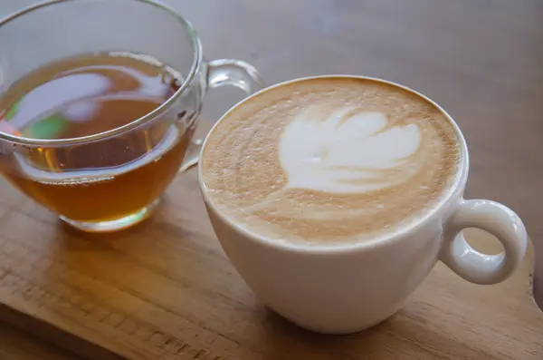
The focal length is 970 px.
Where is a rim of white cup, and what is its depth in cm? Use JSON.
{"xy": [350, 243], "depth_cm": 33.9}
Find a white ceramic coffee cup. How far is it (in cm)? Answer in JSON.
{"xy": [369, 263], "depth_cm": 34.0}
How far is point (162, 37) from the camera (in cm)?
48.0
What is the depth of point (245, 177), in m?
0.373
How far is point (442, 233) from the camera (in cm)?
35.5
